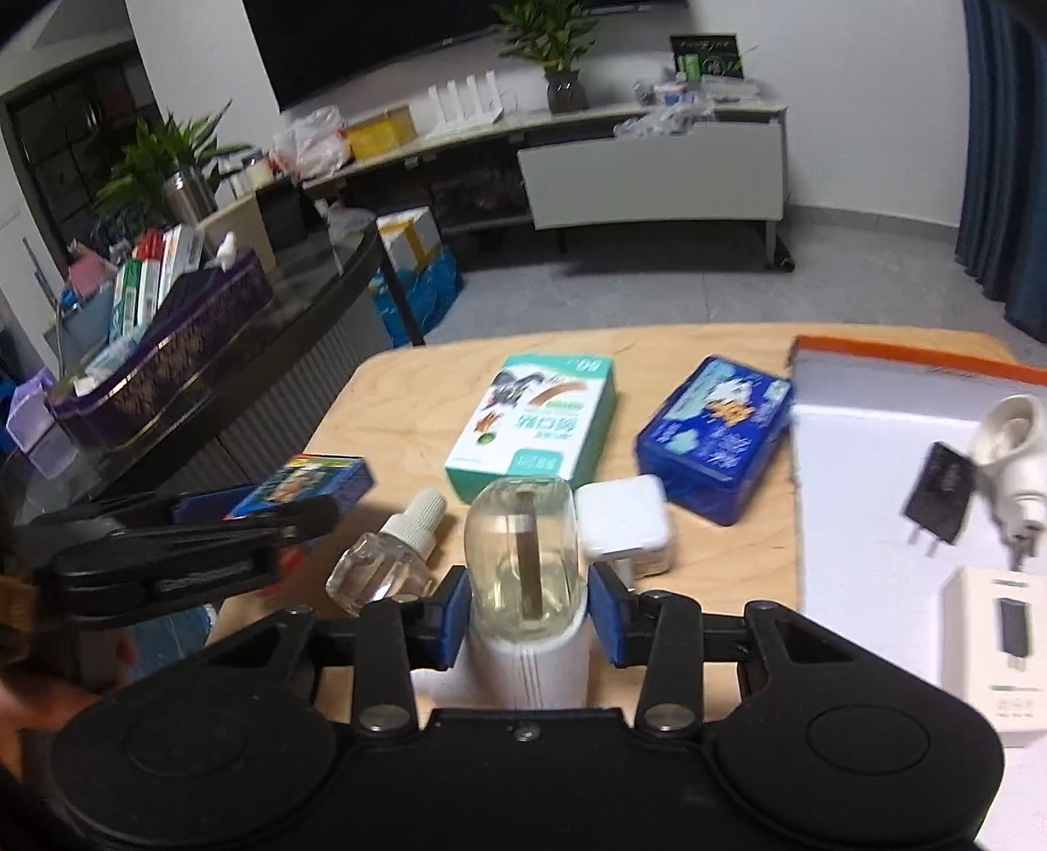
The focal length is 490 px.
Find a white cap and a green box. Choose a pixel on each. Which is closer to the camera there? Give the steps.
White cap: at (416, 527), depth ≈ 23.9 cm
Green box: at (543, 415), depth ≈ 26.7 cm
Depths: 23.9 < 26.7
Closer to the camera: white cap
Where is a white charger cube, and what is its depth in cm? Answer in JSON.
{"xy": [623, 515], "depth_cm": 21.4}
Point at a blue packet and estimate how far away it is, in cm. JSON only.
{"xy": [714, 435], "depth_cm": 22.8}
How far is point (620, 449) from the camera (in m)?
0.282
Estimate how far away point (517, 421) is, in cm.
26.9
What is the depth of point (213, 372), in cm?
36.7
